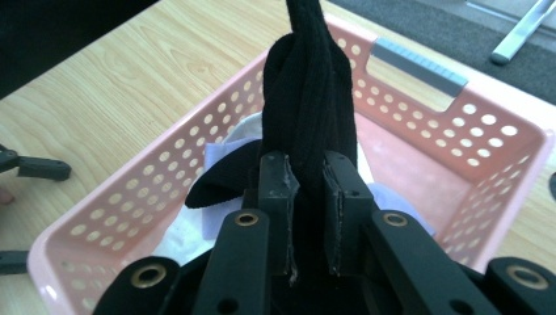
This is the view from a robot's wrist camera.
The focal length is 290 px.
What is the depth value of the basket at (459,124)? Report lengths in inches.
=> 9.1 in from the camera.
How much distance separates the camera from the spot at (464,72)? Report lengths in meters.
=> 0.316 m or so.
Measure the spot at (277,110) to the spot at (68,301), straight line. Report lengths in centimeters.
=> The distance is about 16.4 cm.
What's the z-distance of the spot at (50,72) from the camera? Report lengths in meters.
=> Around 0.372 m.
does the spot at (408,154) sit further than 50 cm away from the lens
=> Nope.
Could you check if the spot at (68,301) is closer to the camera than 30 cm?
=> Yep.
